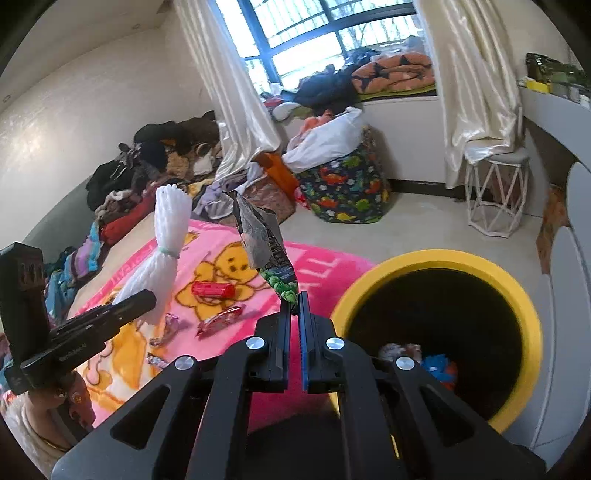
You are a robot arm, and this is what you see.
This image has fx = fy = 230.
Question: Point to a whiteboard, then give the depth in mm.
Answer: I can't find the whiteboard in this picture.

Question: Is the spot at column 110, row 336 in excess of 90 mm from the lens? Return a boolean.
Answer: True

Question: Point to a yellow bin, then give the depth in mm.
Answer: column 436, row 259, 272 mm

